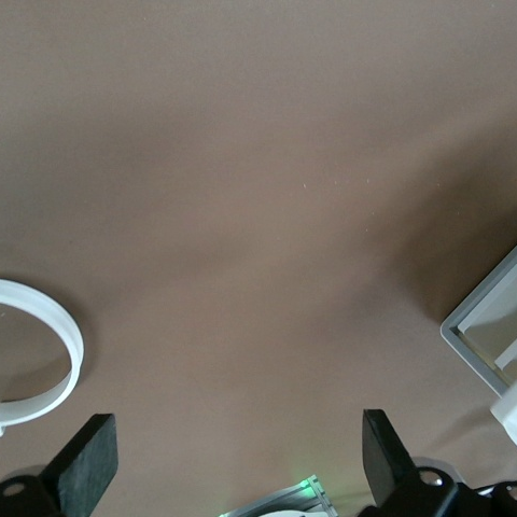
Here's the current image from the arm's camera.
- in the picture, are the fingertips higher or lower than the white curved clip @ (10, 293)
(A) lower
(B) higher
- (A) lower
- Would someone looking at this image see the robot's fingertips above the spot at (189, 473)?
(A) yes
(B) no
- (A) yes
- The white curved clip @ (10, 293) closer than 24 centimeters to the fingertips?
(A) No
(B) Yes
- (A) No
